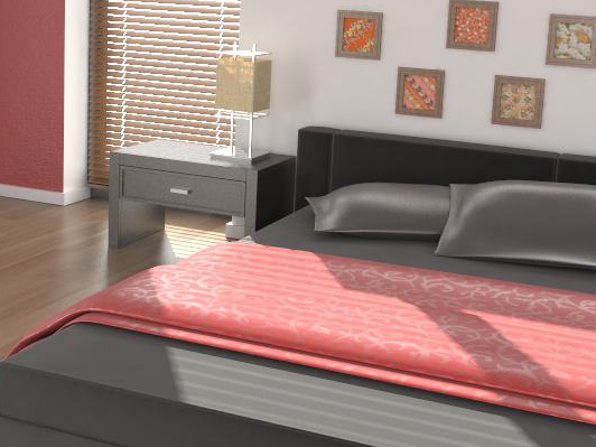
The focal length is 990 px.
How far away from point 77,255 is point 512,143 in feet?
6.12

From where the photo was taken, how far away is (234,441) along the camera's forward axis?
6.80 ft

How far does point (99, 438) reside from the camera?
221 cm

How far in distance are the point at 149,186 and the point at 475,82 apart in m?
1.43

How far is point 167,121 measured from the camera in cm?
495

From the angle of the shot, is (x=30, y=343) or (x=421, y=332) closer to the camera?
(x=421, y=332)

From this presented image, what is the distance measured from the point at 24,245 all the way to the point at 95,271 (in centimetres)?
49

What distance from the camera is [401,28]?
4100 millimetres

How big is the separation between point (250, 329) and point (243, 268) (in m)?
0.56

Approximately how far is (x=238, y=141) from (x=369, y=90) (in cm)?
67

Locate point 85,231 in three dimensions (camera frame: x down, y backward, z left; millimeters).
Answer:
(33, -4593, 974)

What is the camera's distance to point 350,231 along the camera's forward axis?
3431 mm

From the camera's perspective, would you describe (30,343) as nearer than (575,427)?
No

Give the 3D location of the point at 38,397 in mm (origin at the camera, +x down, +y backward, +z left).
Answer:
(383, -2248, 574)

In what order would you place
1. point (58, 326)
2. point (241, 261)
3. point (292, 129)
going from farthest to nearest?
point (292, 129)
point (241, 261)
point (58, 326)

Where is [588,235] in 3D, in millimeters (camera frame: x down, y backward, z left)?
(39, -3186, -933)

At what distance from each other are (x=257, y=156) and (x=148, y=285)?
5.16 feet

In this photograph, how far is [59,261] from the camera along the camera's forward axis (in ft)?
13.5

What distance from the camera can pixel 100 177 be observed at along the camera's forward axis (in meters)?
5.19

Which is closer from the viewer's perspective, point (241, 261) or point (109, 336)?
point (109, 336)

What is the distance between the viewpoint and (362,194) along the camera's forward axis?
3561 mm

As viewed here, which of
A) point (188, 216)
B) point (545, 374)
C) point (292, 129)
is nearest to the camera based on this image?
point (545, 374)

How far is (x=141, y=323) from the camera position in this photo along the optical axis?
251cm
